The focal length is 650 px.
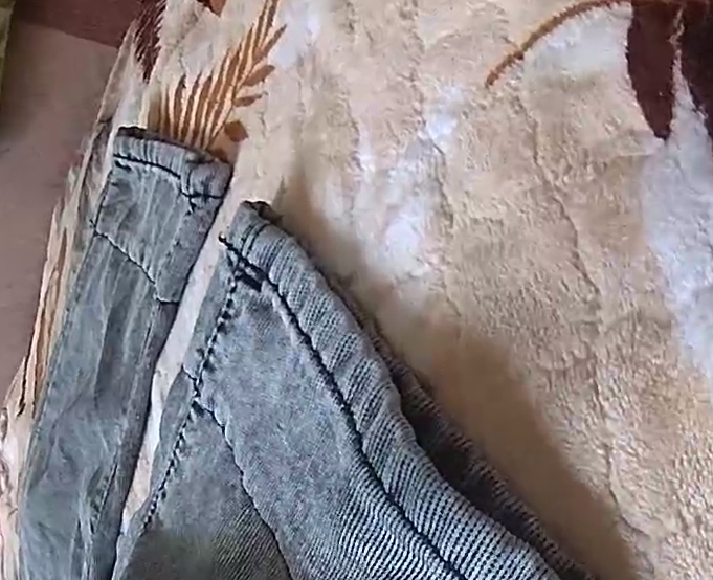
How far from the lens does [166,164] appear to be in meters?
0.325

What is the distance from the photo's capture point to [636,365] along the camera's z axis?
4.05 inches

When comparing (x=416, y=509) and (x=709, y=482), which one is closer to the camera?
(x=709, y=482)

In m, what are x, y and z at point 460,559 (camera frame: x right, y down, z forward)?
(0.019, 0.050, 0.111)

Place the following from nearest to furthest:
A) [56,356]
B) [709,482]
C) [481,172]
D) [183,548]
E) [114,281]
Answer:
[709,482], [481,172], [183,548], [114,281], [56,356]

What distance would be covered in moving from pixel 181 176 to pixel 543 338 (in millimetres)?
227

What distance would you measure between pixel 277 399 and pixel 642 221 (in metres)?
0.104

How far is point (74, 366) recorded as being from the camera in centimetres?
37.1

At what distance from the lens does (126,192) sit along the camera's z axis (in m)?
0.366

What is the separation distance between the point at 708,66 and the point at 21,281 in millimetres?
723

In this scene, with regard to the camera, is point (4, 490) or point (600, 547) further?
point (4, 490)

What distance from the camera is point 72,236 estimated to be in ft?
1.689

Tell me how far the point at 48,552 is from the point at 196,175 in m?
0.271

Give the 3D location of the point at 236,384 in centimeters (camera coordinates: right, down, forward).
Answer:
(-3.6, 2.7, 19.1)

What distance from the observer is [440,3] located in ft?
0.574

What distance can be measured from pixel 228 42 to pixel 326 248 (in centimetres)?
19.9

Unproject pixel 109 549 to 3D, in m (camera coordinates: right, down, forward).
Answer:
(-0.130, 0.123, 0.293)

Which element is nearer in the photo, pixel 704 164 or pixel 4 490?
pixel 704 164

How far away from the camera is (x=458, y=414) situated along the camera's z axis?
129 mm

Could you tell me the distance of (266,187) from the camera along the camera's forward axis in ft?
0.766

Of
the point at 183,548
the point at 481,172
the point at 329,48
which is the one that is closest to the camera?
the point at 481,172

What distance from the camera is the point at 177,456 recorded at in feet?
0.715
